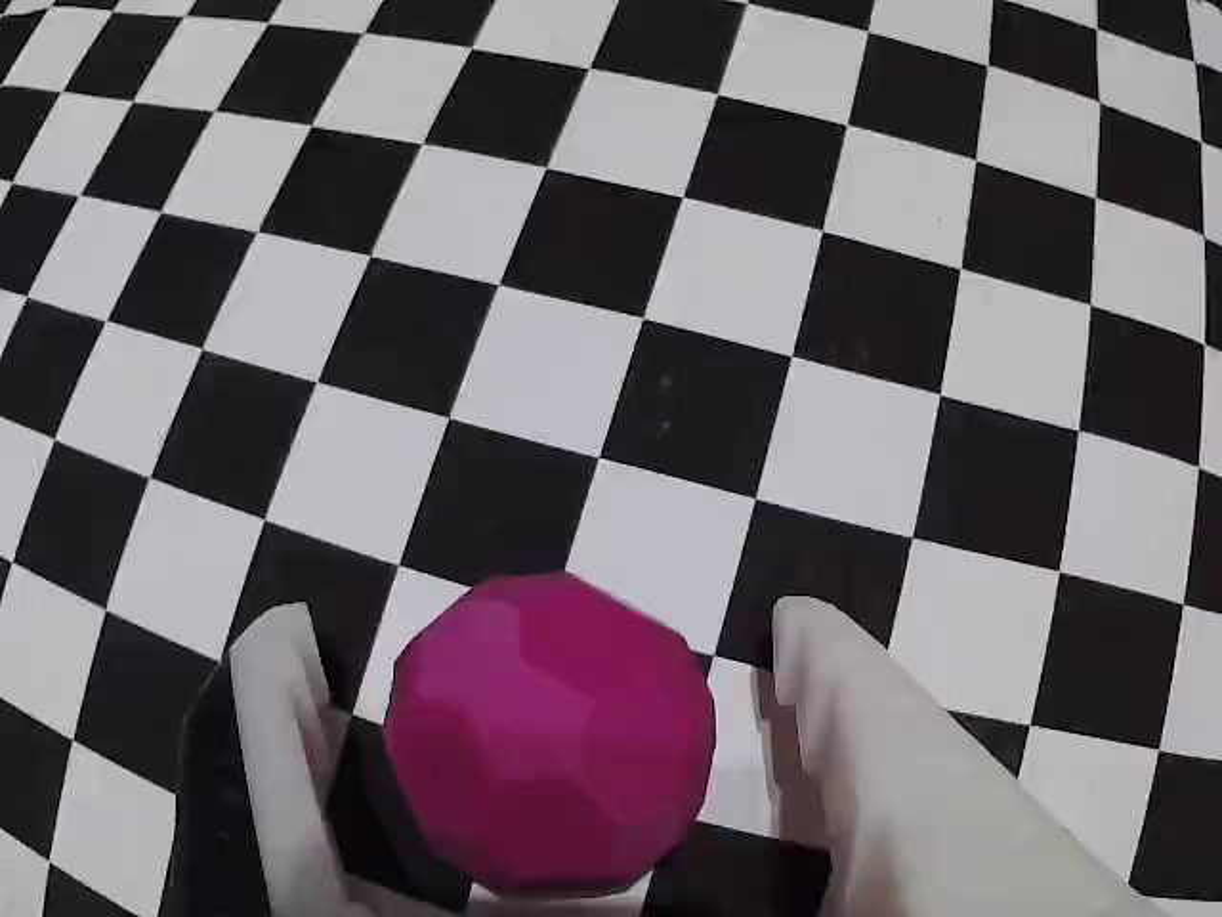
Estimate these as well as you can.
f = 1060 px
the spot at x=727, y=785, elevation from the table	0 centimeters
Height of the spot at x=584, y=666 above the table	3 centimeters
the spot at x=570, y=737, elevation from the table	3 centimeters
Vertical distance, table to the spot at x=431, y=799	3 centimeters
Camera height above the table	12 centimeters
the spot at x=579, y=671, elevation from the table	3 centimeters
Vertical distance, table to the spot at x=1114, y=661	0 centimeters
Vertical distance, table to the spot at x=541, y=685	3 centimeters
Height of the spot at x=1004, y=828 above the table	5 centimeters
